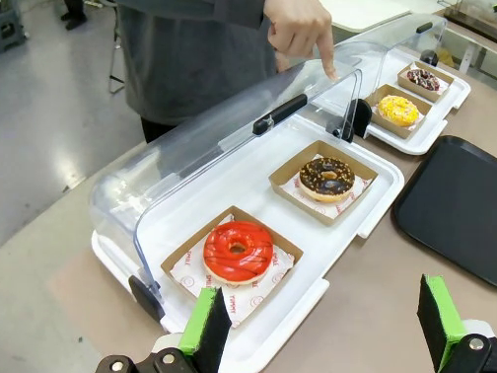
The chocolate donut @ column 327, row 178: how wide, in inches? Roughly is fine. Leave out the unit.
4

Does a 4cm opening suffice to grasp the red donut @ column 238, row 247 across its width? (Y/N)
N.

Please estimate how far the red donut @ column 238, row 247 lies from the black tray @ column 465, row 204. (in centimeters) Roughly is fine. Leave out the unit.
43

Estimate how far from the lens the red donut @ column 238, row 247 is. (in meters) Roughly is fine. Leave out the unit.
0.46

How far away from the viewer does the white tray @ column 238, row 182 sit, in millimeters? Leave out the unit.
593

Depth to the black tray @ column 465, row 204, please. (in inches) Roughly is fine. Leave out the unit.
25

